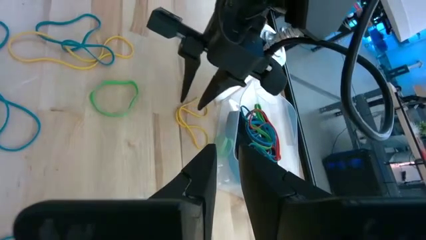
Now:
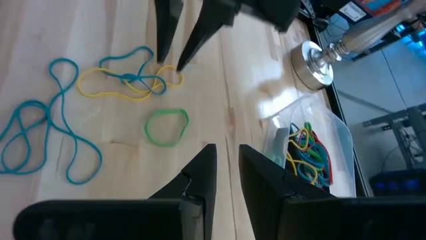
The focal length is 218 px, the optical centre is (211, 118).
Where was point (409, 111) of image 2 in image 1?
[356, 98]
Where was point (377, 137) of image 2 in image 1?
[329, 122]
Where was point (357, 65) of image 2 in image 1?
[314, 54]
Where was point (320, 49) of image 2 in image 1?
[274, 32]
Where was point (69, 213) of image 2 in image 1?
on the gripper
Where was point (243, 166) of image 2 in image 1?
on the gripper
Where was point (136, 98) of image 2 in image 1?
[81, 67]
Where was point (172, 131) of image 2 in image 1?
[121, 101]
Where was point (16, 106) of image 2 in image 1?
out of view
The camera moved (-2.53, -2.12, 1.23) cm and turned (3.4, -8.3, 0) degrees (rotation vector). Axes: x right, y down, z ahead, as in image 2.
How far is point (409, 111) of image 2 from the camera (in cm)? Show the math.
In image 1: (356, 98)
Lens distortion: small
With the camera's turn undone = (356, 98) rotated by (-3.4, 8.3, 0) degrees = (406, 109)
Shift in x = 406 - 409 = -3 px, too small to triangulate
Depth by eye ≈ 256.4 cm
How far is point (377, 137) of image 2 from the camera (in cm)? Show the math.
In image 1: (329, 122)
Lens distortion: small
With the camera's turn undone = (329, 122) rotated by (-3.4, 8.3, 0) degrees = (374, 136)
Shift in x = 374 - 377 = -3 px, too small to triangulate
Depth by eye ≈ 282.8 cm
